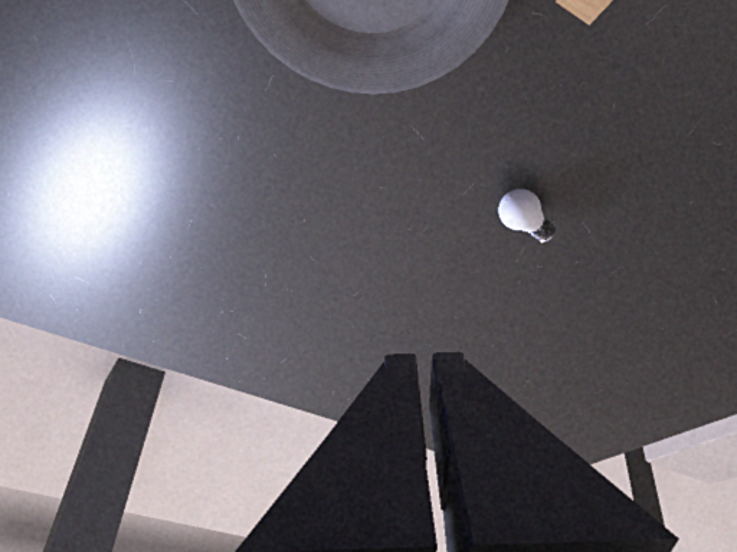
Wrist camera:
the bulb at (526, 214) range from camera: 437 mm.
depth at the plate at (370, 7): 347 mm.
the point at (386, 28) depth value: 356 mm.
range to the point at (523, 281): 545 mm.
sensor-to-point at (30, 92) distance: 414 mm.
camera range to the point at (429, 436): 838 mm.
